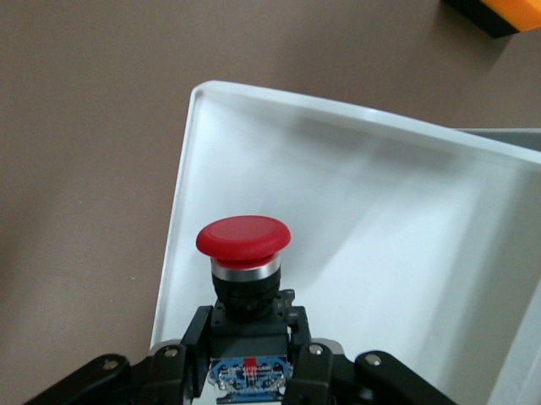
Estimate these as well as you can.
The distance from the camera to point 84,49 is 28.2 cm.
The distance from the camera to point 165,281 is 18.4 cm.
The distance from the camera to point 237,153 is 17.3 cm.
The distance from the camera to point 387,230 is 19.7 cm.
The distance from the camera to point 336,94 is 32.1 cm.
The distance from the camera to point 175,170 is 32.0 cm.
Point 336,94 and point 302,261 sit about 19.5 cm from each other.
